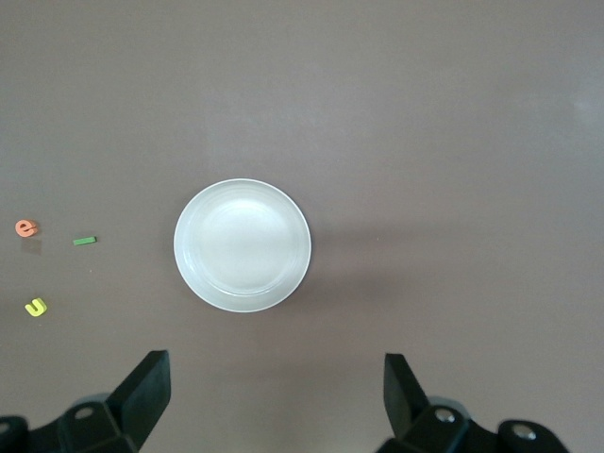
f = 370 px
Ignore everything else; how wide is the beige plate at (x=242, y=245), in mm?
approximately 198 mm
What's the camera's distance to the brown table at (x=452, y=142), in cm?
approximately 53.5 cm
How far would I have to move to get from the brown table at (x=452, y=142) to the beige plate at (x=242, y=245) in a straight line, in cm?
approximately 34.8 cm
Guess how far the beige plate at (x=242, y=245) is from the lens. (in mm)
approximately 551 mm
